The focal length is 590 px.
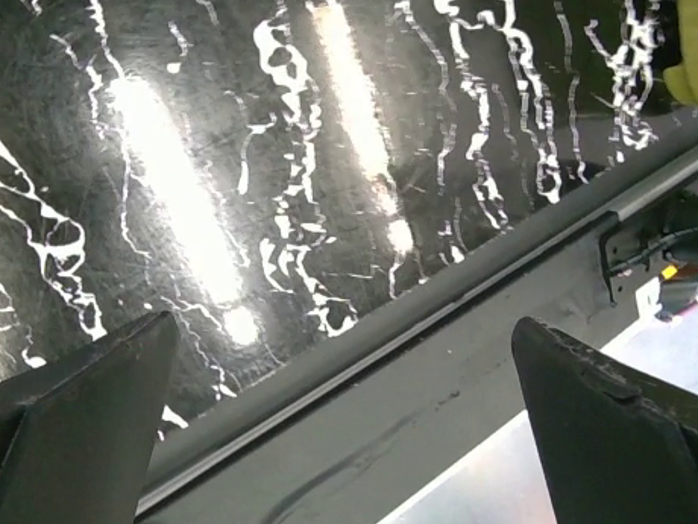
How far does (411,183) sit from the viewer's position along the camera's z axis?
1.346ft

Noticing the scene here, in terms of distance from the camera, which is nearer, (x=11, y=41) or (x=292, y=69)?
(x=11, y=41)

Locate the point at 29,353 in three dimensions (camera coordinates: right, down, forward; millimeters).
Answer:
(-170, 48, 314)

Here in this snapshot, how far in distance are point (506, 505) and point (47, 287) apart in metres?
0.429

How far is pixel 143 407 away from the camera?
126 millimetres

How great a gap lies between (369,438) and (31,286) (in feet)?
0.831

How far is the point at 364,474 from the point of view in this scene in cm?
44.5

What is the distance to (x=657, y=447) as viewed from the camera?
0.082m

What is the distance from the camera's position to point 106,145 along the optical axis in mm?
310

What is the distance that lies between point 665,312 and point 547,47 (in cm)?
30.9

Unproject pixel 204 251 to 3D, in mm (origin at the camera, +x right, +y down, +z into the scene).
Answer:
(-85, -6, 349)

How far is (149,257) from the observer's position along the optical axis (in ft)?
1.097

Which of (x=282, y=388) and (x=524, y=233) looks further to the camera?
(x=524, y=233)

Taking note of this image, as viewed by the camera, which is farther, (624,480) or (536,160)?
(536,160)

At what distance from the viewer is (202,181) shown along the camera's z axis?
1.112 feet

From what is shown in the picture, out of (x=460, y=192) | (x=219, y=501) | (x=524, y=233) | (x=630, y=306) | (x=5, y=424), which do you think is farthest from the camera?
(x=630, y=306)

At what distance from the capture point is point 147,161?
1.055 ft

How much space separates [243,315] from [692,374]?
1.751ft

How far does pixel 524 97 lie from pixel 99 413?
410mm

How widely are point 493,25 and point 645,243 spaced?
26.0 centimetres

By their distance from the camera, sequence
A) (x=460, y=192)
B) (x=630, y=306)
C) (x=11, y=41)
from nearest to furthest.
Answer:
(x=11, y=41) < (x=460, y=192) < (x=630, y=306)

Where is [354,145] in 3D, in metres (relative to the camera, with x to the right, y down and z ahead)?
(0.003, -0.076, 0.381)

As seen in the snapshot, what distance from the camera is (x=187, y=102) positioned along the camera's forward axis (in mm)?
324
